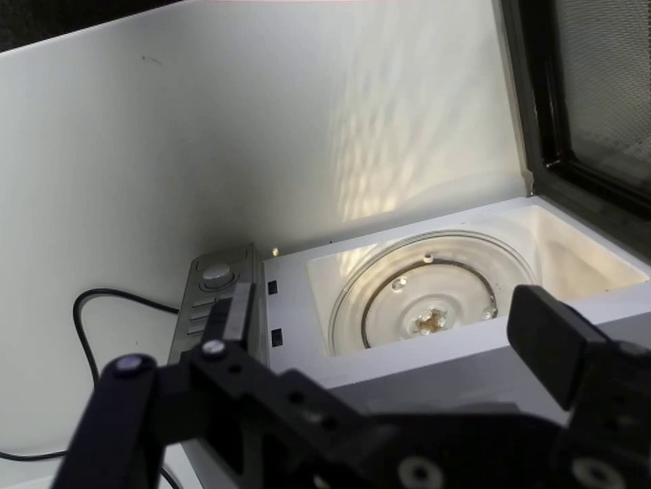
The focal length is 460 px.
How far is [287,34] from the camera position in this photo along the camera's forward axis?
480 mm

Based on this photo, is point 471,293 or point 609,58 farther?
point 471,293

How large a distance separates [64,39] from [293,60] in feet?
0.762

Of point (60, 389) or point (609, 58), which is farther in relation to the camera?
point (60, 389)

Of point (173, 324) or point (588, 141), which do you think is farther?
point (173, 324)

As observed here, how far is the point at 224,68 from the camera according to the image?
0.483m

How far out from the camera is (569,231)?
51.0cm

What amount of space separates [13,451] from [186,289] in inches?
17.60

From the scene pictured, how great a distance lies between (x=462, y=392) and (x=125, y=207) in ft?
1.340

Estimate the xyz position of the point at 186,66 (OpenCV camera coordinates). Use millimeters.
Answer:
(-146, -186, 476)

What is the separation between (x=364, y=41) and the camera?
0.495 m

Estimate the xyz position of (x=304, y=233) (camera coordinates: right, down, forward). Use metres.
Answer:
(-0.027, -0.013, 0.580)

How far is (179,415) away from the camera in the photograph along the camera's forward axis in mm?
109

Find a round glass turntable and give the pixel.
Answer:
[432, 282]

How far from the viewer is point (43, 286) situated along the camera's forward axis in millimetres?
556

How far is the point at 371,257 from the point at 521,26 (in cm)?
28.0

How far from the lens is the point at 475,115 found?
549mm

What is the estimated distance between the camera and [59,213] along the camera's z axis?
520mm
